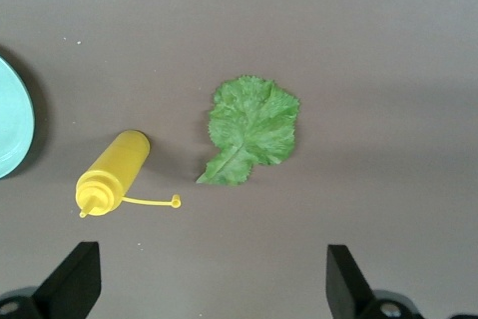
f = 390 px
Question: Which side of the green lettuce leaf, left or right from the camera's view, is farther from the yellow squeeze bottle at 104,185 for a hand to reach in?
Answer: right

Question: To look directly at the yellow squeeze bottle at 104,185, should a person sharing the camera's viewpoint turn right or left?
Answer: left

